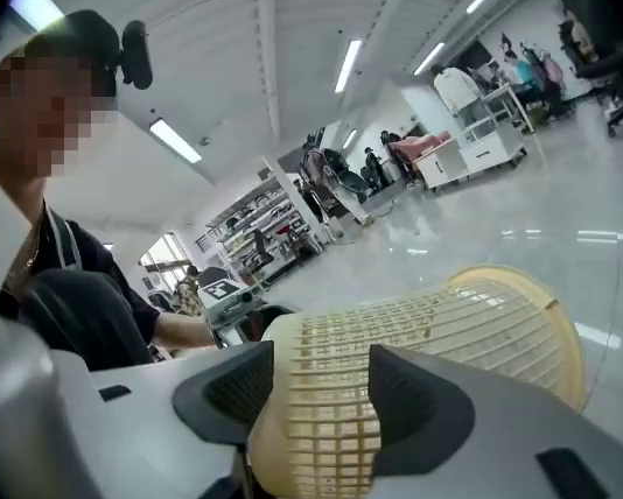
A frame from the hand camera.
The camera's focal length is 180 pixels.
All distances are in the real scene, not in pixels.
How much distance lies between the point at (x=438, y=274) and the point at (x=261, y=111), point to point? ~399 centimeters
Give me the range from the camera to the point at (x=273, y=141). Somewhere near 405 centimeters.
In this picture, how far from the camera is the point at (x=415, y=153)? Roughly 198 centimeters.
Of the point at (x=438, y=274) and the point at (x=315, y=239), which is a longer way from the camera? The point at (x=315, y=239), I'd say.
